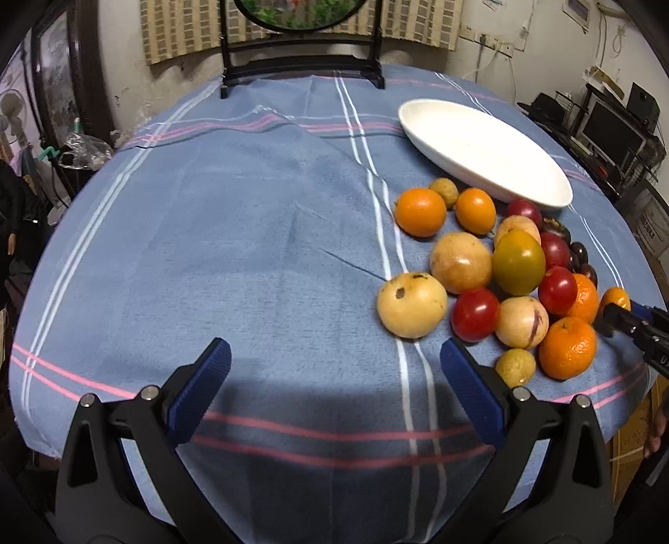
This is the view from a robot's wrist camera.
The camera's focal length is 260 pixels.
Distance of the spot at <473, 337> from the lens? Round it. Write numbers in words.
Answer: Thirteen centimetres.
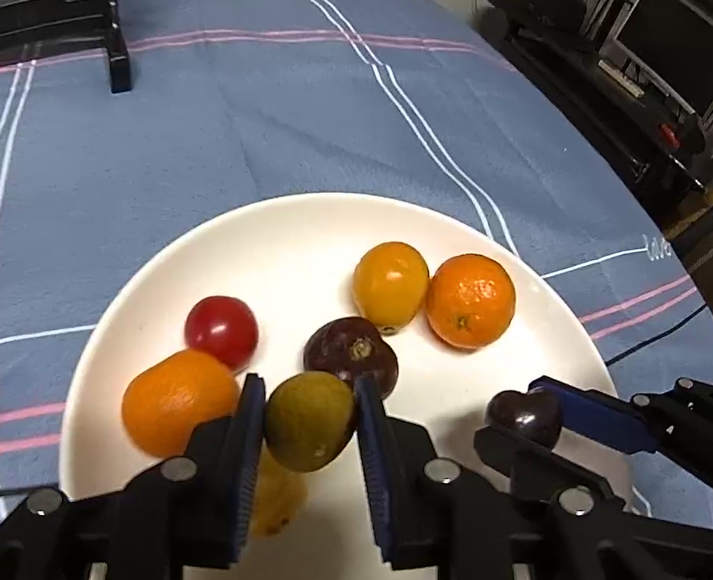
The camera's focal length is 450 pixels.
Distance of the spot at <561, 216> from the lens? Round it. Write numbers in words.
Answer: Thirty-two centimetres.
